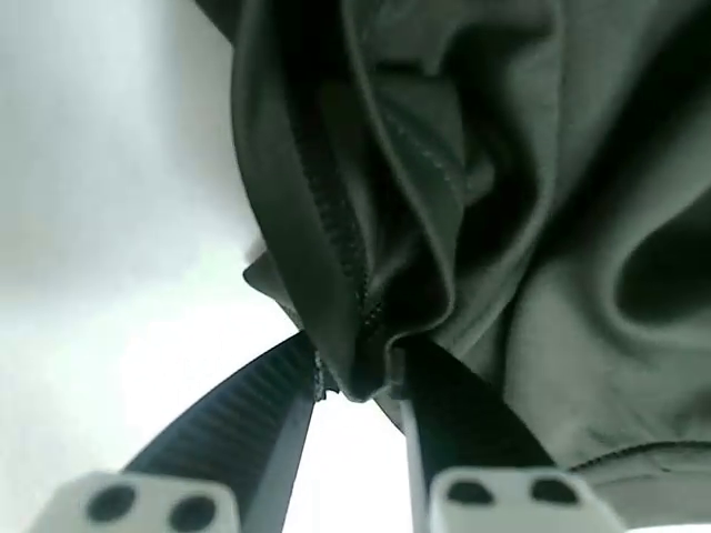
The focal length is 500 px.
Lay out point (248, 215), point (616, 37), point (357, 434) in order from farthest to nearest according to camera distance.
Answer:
1. point (357, 434)
2. point (248, 215)
3. point (616, 37)

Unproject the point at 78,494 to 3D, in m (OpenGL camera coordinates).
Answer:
(-0.042, -0.033, -0.073)

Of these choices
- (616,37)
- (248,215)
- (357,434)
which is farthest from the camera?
(357,434)

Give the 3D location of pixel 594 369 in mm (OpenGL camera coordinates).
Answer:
(64, -29, -141)

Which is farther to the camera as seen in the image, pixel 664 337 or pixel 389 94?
pixel 664 337

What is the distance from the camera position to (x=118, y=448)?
157mm

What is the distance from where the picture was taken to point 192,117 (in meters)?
0.116

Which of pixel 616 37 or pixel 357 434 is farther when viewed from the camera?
pixel 357 434

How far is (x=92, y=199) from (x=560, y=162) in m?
0.112

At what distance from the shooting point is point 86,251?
0.129 metres

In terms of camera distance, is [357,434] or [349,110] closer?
[349,110]

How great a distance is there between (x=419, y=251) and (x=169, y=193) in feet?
0.206

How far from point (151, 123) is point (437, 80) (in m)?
0.066

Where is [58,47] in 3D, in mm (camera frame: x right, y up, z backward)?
(-67, 48, -110)

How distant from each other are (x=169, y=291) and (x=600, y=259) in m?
0.111

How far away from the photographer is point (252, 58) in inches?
3.90

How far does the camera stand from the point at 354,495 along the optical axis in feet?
0.541

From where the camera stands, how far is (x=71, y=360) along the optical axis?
0.144 m

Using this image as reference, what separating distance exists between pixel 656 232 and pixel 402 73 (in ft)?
0.240

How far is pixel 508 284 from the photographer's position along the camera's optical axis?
0.418 ft

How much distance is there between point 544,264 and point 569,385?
0.132 feet

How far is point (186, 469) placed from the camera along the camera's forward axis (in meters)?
0.081

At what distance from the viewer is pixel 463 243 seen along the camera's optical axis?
0.123 m
